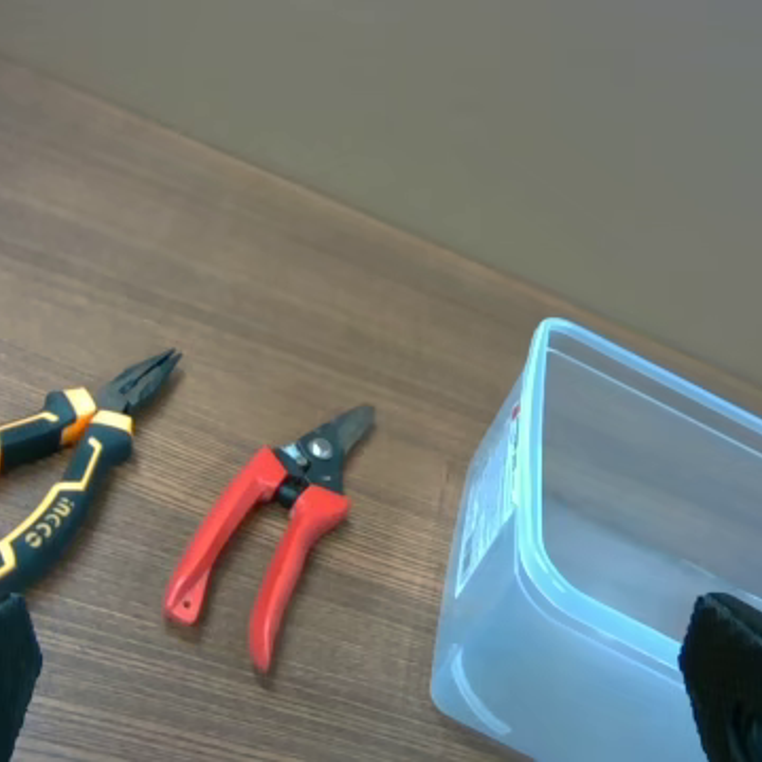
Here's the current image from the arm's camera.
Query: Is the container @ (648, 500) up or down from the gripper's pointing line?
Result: down
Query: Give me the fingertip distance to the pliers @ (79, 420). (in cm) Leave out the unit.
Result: 22.7
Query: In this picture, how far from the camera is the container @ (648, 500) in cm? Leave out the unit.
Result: 37.1
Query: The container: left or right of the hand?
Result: right
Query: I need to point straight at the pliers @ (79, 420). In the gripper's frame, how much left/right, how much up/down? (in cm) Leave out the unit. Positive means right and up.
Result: -12.0, -6.8
